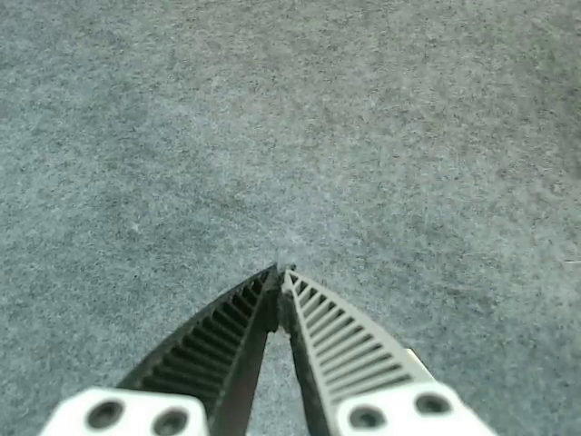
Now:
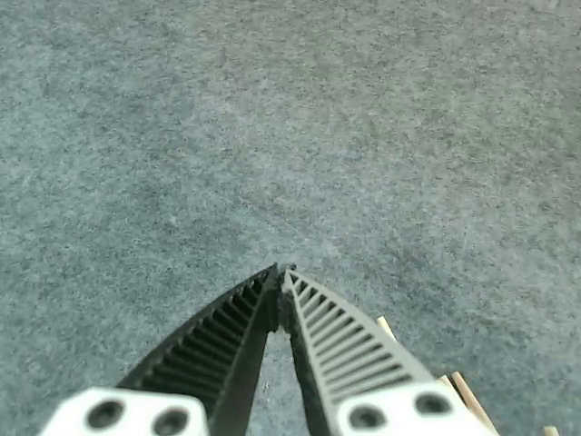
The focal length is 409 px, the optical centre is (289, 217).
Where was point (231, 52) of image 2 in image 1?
[180, 53]
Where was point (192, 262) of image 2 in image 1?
[159, 267]
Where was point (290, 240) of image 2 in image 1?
[255, 234]
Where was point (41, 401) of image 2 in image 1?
[20, 422]
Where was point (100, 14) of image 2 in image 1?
[45, 28]
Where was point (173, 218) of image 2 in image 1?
[136, 225]
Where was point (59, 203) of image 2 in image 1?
[20, 223]
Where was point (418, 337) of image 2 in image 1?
[388, 314]
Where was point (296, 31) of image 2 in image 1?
[244, 24]
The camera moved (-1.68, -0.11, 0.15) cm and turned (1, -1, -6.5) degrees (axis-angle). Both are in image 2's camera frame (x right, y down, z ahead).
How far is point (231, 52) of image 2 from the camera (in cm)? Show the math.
Match in image 1: (180, 53)
Lens distortion: small
Without the rotation = (180, 53) rotated by (-1, 1, 6.5) degrees = (207, 51)
Parallax in x = 207 - 231 = -24 px
Pixels from centre = 207 - 289 = -82 px
Depth = (focal length × move right - pixels from centre × move ahead) / parallax = (409 × (-1.68) - (-82) × 0.15) / (-24) = (-687.12 - (-12.3)) / (-24) = -674.82 / (-24) = 28.1 cm
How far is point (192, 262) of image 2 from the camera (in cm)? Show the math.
Match in image 1: (159, 267)
Lens distortion: small
Without the rotation = (159, 267) rotated by (-1, 1, 6.5) degrees = (161, 259)
Parallax in x = 161 - 192 = -31 px
Pixels from centre = 161 - 289 = -128 px
Depth = (focal length × move right - pixels from centre × move ahead) / parallax = (409 × (-1.68) - (-128) × 0.15) / (-31) = (-687.12 - (-19.2)) / (-31) = -667.92 / (-31) = 21.5 cm
